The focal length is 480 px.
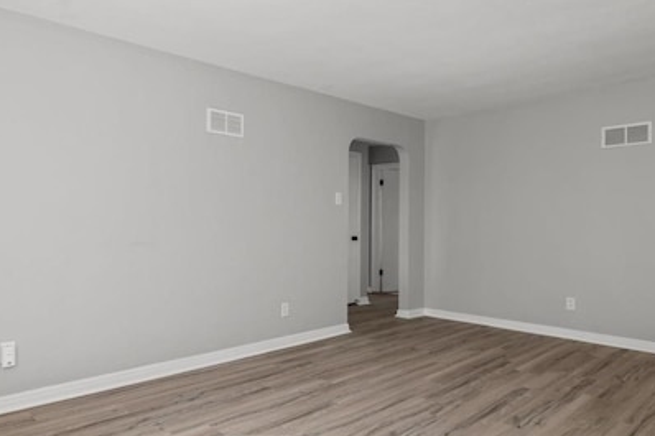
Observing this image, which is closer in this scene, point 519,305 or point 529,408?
point 529,408

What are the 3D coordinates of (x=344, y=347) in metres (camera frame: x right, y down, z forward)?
(0.16, 1.22, 4.49)

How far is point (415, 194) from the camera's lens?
19.8 ft

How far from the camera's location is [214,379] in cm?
355

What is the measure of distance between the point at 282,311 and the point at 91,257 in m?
1.81

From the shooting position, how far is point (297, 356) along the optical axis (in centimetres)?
419

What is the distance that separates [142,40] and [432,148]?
12.5ft

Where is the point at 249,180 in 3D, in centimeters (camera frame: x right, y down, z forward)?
(-69, -33, 423)

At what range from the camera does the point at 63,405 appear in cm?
300

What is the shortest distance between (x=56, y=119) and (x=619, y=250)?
4903 mm

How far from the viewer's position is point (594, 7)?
296 centimetres

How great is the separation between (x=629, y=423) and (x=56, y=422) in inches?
131

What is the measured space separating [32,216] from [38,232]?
0.11 meters

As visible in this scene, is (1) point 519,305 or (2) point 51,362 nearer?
(2) point 51,362

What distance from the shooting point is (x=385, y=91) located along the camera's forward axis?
4.82 metres

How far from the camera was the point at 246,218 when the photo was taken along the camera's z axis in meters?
4.20

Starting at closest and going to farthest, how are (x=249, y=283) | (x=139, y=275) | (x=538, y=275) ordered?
(x=139, y=275), (x=249, y=283), (x=538, y=275)

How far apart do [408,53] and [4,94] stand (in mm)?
2786

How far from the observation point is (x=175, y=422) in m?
2.77

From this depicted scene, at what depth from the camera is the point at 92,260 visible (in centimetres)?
329

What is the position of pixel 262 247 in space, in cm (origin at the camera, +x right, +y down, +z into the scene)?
(-59, 27, 433)

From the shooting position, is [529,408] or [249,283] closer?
[529,408]

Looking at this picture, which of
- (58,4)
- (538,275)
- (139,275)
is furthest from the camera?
(538,275)
